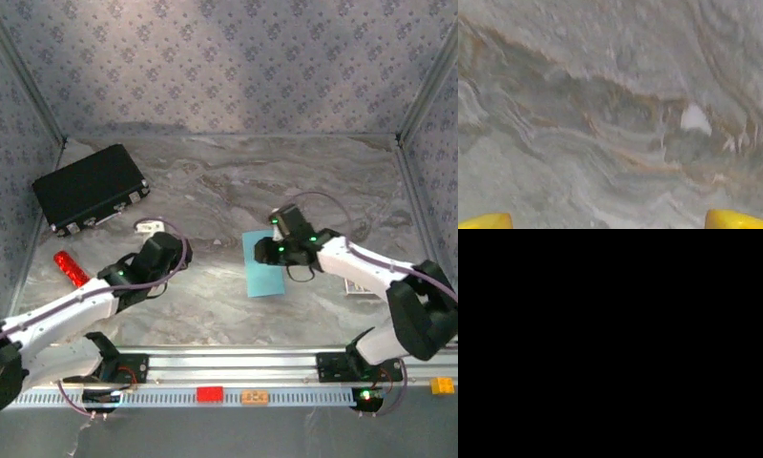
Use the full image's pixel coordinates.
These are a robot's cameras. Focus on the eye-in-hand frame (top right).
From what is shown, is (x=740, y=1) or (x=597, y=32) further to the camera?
(x=740, y=1)

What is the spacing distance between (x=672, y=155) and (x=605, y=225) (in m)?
0.057

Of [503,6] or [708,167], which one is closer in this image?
[503,6]

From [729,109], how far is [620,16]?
0.091 metres

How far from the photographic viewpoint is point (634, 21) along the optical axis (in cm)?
25.4

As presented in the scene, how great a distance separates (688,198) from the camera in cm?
23.5

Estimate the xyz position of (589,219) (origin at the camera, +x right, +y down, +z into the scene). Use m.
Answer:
(-0.011, 0.053, 0.211)

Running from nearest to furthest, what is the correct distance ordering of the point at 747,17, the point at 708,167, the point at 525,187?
the point at 525,187 → the point at 708,167 → the point at 747,17

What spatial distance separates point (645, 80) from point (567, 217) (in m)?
0.091

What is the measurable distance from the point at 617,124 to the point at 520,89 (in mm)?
57

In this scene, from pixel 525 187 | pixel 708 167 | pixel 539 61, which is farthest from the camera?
pixel 708 167

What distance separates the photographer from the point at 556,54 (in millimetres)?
228

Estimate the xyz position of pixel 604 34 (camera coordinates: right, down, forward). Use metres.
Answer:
(-0.004, -0.048, 0.243)

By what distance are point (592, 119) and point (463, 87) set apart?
0.229 ft

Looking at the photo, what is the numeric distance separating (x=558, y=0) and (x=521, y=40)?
0.116ft

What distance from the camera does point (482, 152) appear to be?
20.0 cm

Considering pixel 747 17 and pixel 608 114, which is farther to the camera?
pixel 747 17

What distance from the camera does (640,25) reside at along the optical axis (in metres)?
0.255

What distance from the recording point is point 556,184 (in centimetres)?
20.9

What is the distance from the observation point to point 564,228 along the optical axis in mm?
205

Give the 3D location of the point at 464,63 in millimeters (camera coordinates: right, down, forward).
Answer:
(-75, -26, 208)

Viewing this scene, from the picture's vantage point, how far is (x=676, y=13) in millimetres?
268

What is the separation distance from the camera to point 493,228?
0.082 meters
